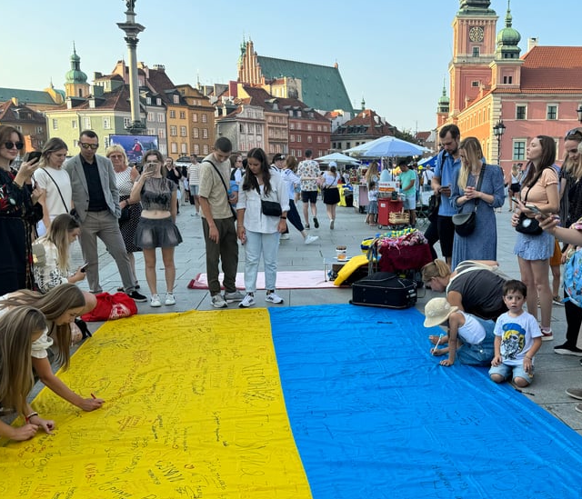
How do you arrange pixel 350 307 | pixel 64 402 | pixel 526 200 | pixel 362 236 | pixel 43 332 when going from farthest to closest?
pixel 362 236
pixel 350 307
pixel 526 200
pixel 64 402
pixel 43 332

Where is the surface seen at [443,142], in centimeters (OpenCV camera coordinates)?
(159, -111, 599)

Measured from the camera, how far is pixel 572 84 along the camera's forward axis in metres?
57.4

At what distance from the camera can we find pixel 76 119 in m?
76.0

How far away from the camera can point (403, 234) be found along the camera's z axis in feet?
23.2

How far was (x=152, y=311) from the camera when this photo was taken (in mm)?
6755

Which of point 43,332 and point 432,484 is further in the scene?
point 43,332

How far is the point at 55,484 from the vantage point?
3013mm

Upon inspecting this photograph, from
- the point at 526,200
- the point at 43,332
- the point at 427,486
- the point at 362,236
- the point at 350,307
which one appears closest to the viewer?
the point at 427,486

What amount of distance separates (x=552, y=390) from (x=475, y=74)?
82.0m

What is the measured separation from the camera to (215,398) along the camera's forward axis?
4097mm

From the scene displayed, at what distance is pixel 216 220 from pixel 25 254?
7.66ft

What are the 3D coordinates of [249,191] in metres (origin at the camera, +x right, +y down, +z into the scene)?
(-0.46, -0.66, 6.67)

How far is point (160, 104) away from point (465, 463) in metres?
83.5

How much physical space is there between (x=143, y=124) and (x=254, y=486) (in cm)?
3217

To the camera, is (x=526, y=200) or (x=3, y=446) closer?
(x=3, y=446)

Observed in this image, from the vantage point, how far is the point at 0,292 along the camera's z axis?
4.76 m

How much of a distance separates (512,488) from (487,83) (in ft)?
264

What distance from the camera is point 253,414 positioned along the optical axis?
3813 mm

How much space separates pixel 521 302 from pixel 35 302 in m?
3.29

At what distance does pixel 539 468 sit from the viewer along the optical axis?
9.60 feet

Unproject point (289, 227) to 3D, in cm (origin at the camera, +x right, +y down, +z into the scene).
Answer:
(-2, -56, 1520)

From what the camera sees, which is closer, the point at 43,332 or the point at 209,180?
the point at 43,332
